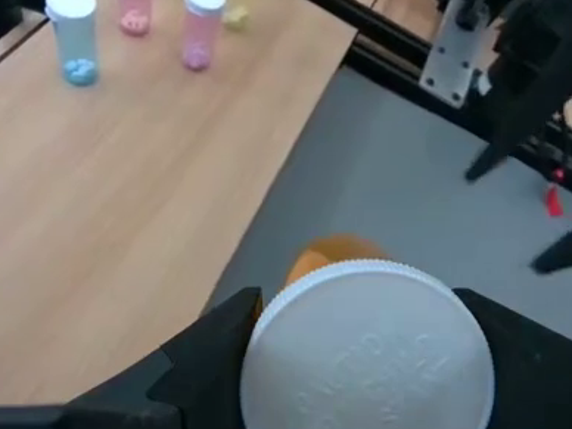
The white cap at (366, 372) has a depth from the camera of 8.0 cm.
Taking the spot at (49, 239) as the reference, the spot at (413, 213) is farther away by 13.7 cm.
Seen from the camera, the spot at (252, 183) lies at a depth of 33.9 cm.
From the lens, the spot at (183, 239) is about 30.7 cm away.
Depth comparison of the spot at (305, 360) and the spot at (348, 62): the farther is the spot at (348, 62).
